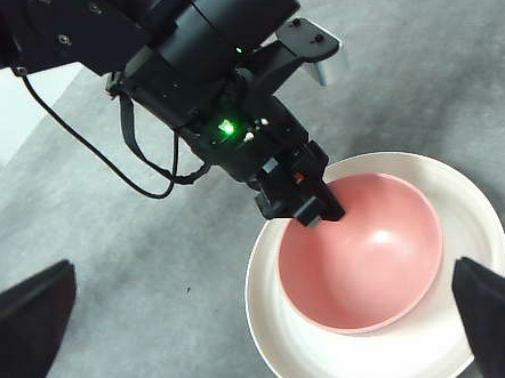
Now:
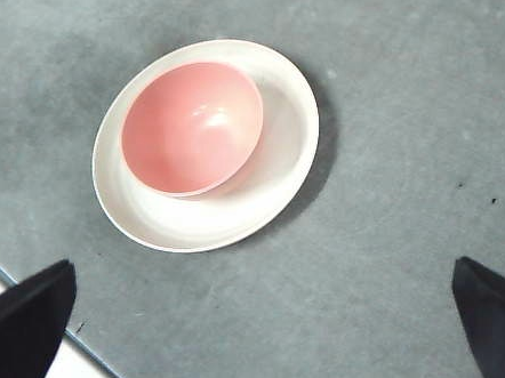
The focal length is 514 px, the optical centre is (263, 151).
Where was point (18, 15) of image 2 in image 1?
[85, 184]
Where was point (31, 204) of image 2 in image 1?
[96, 361]
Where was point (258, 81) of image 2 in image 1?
hidden
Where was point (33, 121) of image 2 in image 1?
[97, 278]
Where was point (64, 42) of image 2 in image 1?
[122, 200]
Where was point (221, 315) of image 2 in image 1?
out of view
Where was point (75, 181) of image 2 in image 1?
[135, 330]
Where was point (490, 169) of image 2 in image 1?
out of view
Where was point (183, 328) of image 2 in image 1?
out of view
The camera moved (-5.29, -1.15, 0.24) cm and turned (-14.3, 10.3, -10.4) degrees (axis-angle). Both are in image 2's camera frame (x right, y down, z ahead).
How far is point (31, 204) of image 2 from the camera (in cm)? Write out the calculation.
In image 1: (96, 361)
Lens distortion: small
Corrected for the turn = (96, 361) rotated by (14.3, -10.3, 10.4) degrees = (-25, 192)
Disparity in x = -25 − 31 = -56 px
Pixels from centre = -25 − 263 = -288 px
Depth = (focal length × move right − pixels from centre × move ahead) / disparity = (514 × (-5.29) − (-288) × 0.24) / (-56) = (-2719.06 − (-69.12)) / (-56) = -2649.94 / (-56) = 47.3 cm
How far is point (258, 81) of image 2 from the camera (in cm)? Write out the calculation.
In image 1: hidden, so can't triangulate
Depth by eye ≈ 45.7 cm
